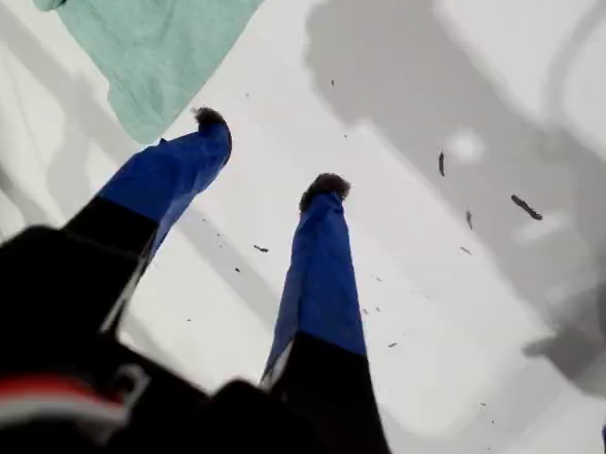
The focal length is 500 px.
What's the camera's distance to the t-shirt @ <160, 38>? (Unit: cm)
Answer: 27 cm.
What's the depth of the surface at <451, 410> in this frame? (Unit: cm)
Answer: 28 cm.
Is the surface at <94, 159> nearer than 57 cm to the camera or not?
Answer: Yes.
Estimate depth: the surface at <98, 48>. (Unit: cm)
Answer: 30 cm.
